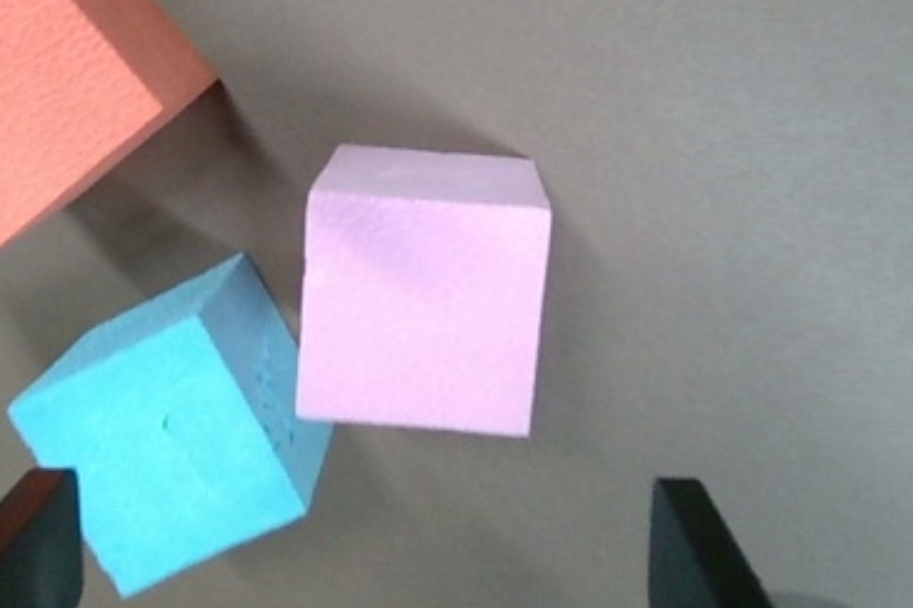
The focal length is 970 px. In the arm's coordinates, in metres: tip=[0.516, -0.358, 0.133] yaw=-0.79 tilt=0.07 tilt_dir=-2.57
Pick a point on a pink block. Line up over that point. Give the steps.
Pink block: at (428, 291)
Where the gripper would land: (391, 359)
Offset right in the image: about 0.009 m
Offset up in the image: about 0.018 m
Image right, in the arm's axes = (cos(yaw), sin(yaw)) = (cos(-0.79), sin(-0.79)) = (0.704, -0.710)
Image up, in the arm's axes = (-sin(yaw), cos(yaw)) = (0.710, 0.704)
Move = offset right * image right + offset up * image up = 0.009 * (0.704, -0.710) + 0.018 * (0.710, 0.704) = (0.019, 0.006) m
Goal = tip + move = (0.516, -0.358) + (0.019, 0.006) = (0.535, -0.352) m
Distance to move = sqrt(0.019^2 + 0.006^2) = 0.01992 m
Already lined up (within 0.02 m)? 0.01992 < 0.02, so yes
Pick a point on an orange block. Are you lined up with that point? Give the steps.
Orange block: at (23, 76)
Where the gripper would land: (391, 359)
Offset right in the image: about -0.087 m
Offset up in the image: about 0.072 m
Image right, in the arm's axes = (cos(yaw), sin(yaw)) = (cos(-0.79), sin(-0.79)) = (0.704, -0.710)
Image up, in the arm's axes = (-sin(yaw), cos(yaw)) = (0.710, 0.704)
Move = offset right * image right + offset up * image up = -0.087 * (0.704, -0.710) + 0.072 * (0.710, 0.704) = (-0.010, 0.112) m
Goal = tip + move = (0.516, -0.358) + (-0.010, 0.112) = (0.506, -0.246) m
Distance to move = sqrt((-0.010)^2 + 0.112^2) = 0.112 m
Lined up (within 0.02 m)? 0.112 >= 0.02, so no
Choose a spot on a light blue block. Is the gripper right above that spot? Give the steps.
Light blue block: at (173, 421)
Where the gripper would land: (391, 359)
Offset right in the image: about -0.058 m
Offset up in the image: about -0.019 m
Image right, in the arm's axes = (cos(yaw), sin(yaw)) = (cos(-0.79), sin(-0.79)) = (0.704, -0.710)
Image up, in the arm's axes = (-sin(yaw), cos(yaw)) = (0.710, 0.704)
Move = offset right * image right + offset up * image up = -0.058 * (0.704, -0.710) + (-0.019) * (0.710, 0.704) = (-0.054, 0.028) m
Goal = tip + move = (0.516, -0.358) + (-0.054, 0.028) = (0.462, -0.330) m
Distance to move = sqrt((-0.054)^2 + 0.028^2) = 0.061 m
Lined up (within 0.02 m)? 0.061 >= 0.02, so no
